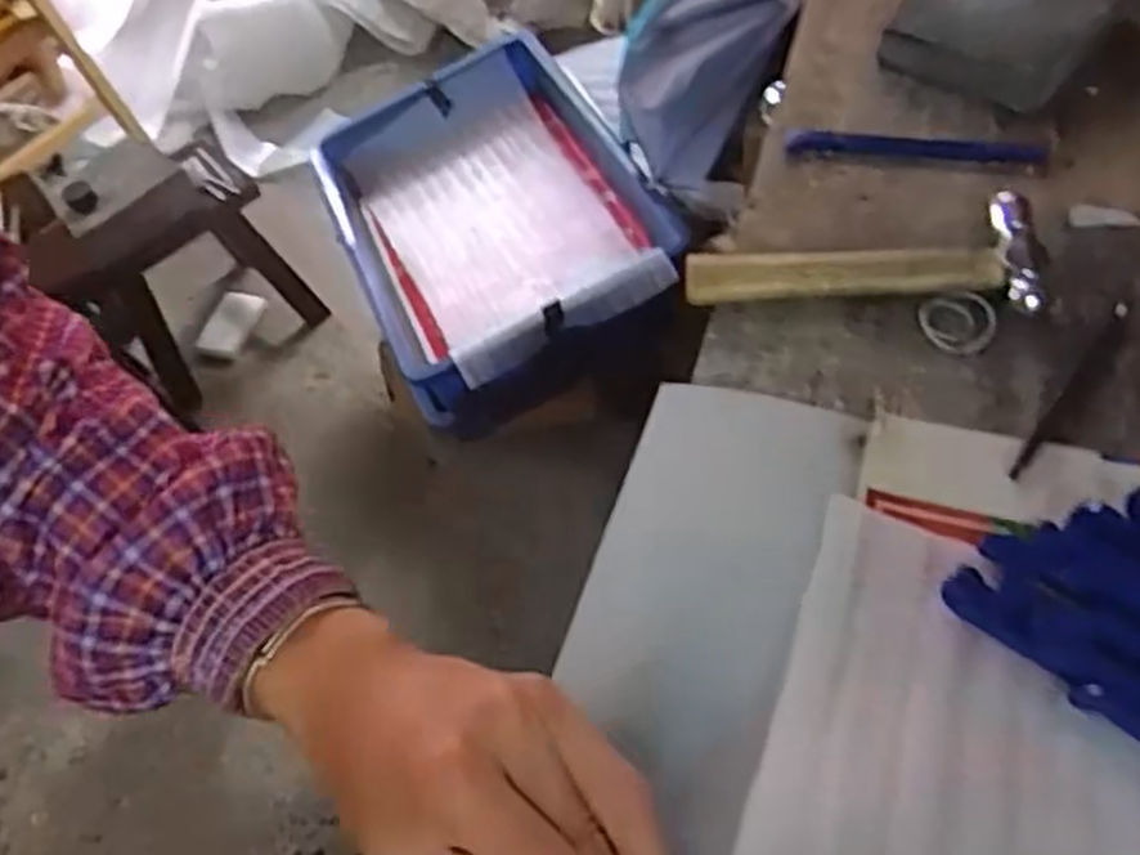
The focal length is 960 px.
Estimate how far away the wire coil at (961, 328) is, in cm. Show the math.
Opposite edges: (916, 320), (997, 320)
Real span parallel to the image plane: about 3.6 cm
Apparent span = 997 - 916 = 81 px
Distance = focal length * real span / apparent span = 960 * 3.6 / 81 = 42.7 cm
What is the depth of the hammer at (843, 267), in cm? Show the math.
Opposite edges: (687, 256), (1044, 263)
Real span parallel to the image plane: about 16.2 cm
Apparent span = sqrt((1044 - 687)^2 + (263 - 256)^2) = 357 px
Distance = focal length * real span / apparent span = 960 * 16.2 / 357 = 43.6 cm
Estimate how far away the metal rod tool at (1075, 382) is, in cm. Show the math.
Opposite edges: (1128, 302), (1014, 480)
Real span parallel to the image plane: about 8.7 cm
Apparent span = sqrt((1128 - 1014)^2 + (480 - 302)^2) = 211 px
Distance = focal length * real span / apparent span = 960 * 8.7 / 211 = 39.6 cm
